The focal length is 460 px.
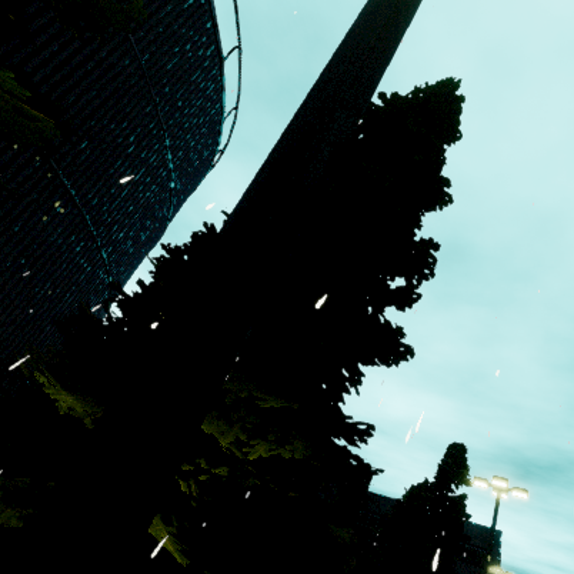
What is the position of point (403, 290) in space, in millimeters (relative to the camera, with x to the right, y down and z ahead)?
(2725, 101, 10404)

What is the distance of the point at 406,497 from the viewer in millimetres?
28762

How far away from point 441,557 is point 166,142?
2579 centimetres

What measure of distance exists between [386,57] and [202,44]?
11351 mm

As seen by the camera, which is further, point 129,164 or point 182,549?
point 129,164

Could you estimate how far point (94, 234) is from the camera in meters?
10.4

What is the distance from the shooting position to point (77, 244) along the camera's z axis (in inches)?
396

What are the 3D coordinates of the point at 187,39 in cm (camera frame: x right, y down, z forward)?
(-226, -578, 1155)

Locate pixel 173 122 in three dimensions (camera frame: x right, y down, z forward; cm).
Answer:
(-272, -401, 1194)

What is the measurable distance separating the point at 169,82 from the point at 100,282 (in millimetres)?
4975

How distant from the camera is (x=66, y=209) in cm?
945

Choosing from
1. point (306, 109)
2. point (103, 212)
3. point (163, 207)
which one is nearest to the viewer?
point (306, 109)

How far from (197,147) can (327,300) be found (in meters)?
6.68

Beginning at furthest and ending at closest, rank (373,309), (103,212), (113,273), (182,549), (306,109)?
1. (113,273)
2. (373,309)
3. (103,212)
4. (182,549)
5. (306,109)

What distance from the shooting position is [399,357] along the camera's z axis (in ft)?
30.8

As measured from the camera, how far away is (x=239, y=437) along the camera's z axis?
7.99 m

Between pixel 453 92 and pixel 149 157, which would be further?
pixel 453 92

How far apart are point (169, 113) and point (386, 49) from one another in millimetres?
10432

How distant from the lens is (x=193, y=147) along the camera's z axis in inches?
533

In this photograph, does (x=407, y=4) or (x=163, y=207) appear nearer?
(x=407, y=4)

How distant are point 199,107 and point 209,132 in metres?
1.29

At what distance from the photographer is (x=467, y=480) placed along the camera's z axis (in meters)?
29.0

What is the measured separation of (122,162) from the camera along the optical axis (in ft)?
34.7
